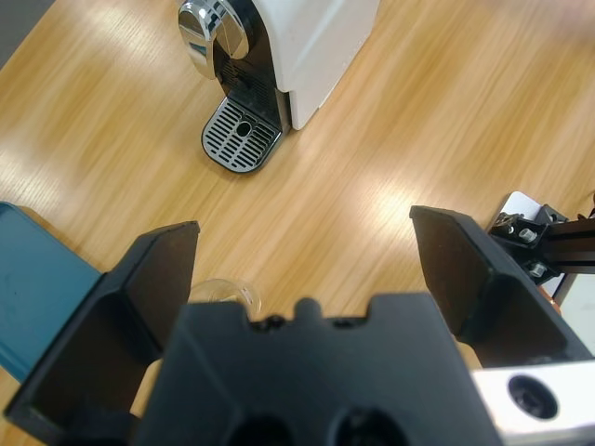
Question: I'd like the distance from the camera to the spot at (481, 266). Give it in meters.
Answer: Measured from the camera, the spot at (481, 266) is 0.076 m away.

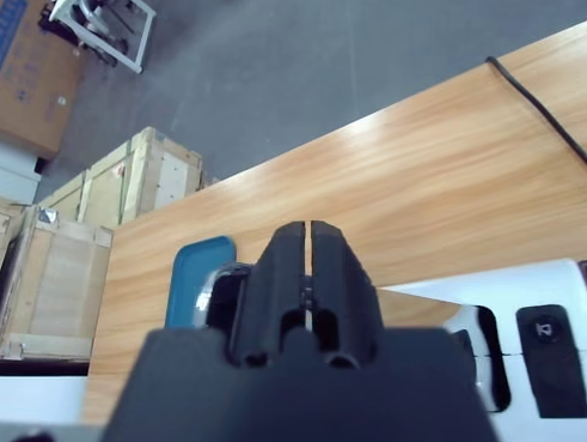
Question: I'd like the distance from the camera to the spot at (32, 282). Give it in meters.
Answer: Measured from the camera, the spot at (32, 282) is 1.052 m away.

